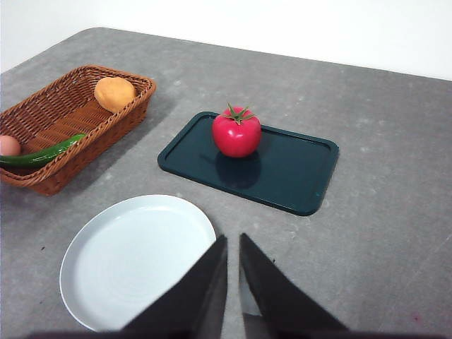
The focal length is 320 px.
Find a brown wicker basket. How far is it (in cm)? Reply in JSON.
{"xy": [43, 177], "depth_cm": 42.7}
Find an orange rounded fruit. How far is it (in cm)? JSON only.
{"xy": [114, 93], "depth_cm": 56.0}
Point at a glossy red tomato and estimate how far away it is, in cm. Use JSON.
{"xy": [236, 131], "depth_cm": 47.2}
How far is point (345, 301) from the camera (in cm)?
35.2
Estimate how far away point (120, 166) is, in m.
0.522
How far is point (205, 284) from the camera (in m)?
0.084
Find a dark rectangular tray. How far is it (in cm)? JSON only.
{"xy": [296, 170], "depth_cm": 49.1}
